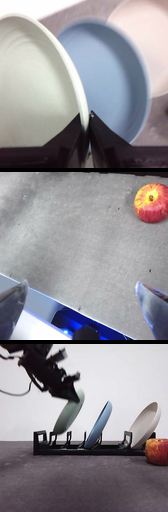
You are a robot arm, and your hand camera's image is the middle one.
* **side shift to align with the apple seen at [153, 202] (cm; use signs: + is left):** -12.7
* **EE-frame vertical error the apple seen at [153, 202] (cm; count down as positive):** -5.7
* **fingertips to the apple seen at [153, 202] along approach axis (cm):** 18.8
